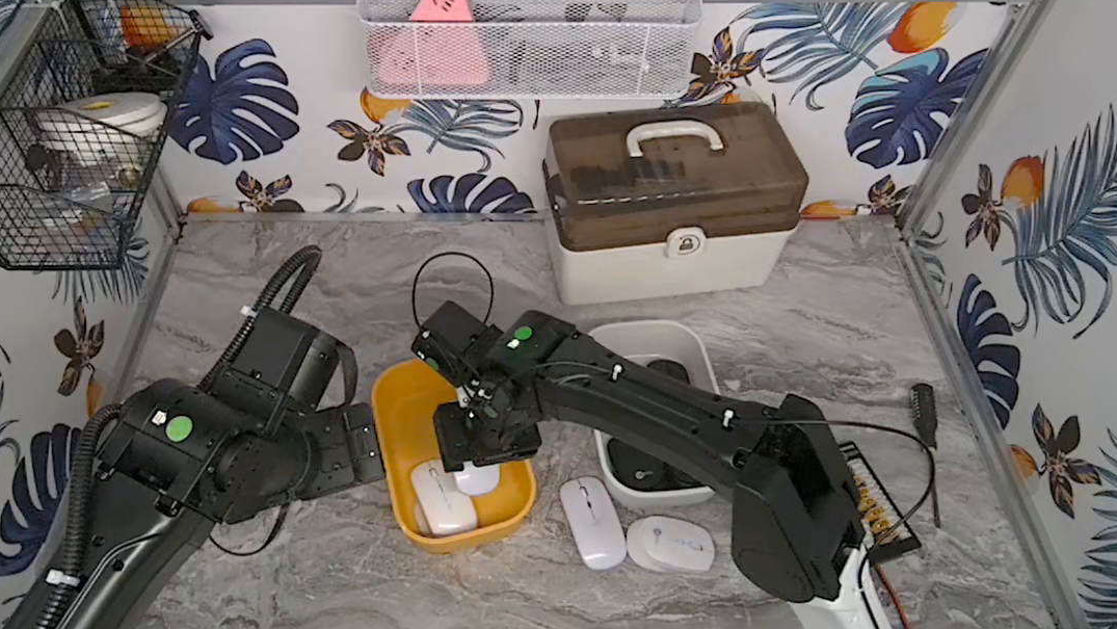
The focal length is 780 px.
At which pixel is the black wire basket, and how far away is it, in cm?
(54, 145), 82.1 cm
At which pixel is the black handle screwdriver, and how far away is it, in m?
(925, 394), 1.004 m
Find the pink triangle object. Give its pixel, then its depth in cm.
(441, 49), 88.7 cm
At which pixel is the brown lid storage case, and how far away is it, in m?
(702, 195), 0.968 m
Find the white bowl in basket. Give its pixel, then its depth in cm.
(141, 114), 83.7 cm
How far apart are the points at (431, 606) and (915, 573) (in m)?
0.551
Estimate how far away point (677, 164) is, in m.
0.995
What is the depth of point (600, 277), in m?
1.065
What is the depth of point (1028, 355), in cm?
100.4
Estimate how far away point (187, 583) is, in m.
0.870
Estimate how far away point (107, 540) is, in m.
0.427
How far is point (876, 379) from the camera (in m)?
1.048
